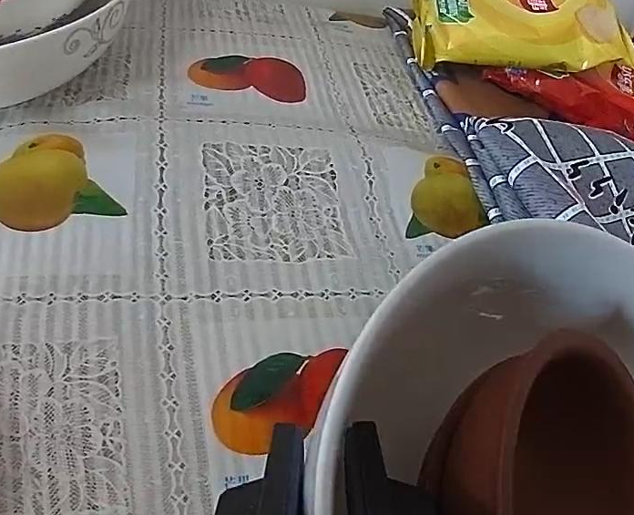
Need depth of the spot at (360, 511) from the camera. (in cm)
8.2 cm
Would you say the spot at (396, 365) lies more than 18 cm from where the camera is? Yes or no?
no
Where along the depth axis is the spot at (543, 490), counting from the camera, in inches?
4.8 in
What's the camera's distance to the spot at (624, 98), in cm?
41.6 cm
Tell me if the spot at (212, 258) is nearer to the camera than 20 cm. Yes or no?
no
